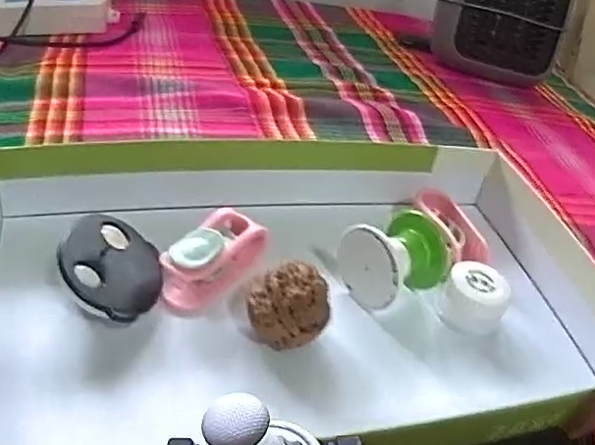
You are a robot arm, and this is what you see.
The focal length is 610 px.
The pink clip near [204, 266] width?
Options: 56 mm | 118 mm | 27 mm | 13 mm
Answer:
27 mm
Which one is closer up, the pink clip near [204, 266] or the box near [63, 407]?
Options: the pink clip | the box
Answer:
the box
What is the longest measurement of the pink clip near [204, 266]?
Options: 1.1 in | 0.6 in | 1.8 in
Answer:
1.8 in
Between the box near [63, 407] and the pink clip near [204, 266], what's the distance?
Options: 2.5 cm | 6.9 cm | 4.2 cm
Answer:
6.9 cm
